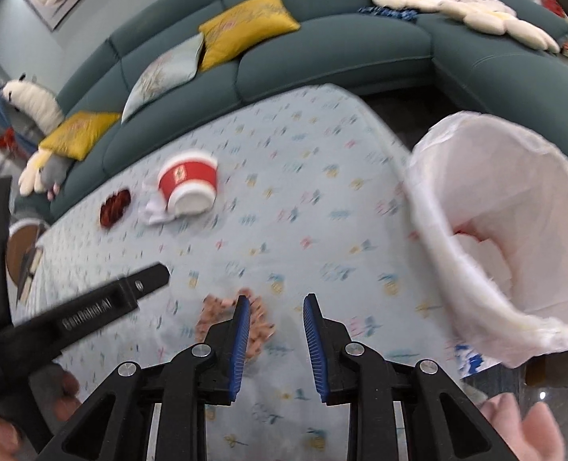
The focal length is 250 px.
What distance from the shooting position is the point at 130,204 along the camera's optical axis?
0.399 metres

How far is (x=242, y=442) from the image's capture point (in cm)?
14.7

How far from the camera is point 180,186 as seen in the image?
271mm

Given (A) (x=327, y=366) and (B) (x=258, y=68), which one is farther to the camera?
(B) (x=258, y=68)

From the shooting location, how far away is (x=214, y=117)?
0.776 metres

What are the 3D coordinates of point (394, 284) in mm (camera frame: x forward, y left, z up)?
(179, -88, -42)

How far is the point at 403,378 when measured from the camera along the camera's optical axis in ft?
0.218

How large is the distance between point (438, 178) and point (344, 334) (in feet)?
0.696

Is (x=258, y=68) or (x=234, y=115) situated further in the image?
(x=258, y=68)

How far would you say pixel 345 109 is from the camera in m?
0.316

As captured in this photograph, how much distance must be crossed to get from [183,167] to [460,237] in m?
0.418

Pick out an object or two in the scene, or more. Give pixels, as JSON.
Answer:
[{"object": "white-lined trash bin", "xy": [514, 213]}]

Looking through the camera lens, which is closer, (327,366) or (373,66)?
(327,366)

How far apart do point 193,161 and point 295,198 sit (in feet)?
0.491

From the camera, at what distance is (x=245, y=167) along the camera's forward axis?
319mm

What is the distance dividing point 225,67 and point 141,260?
81.7 centimetres

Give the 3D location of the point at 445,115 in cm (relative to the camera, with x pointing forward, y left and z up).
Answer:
(81.8, -69.5, 50.4)

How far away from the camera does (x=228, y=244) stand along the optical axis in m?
0.261
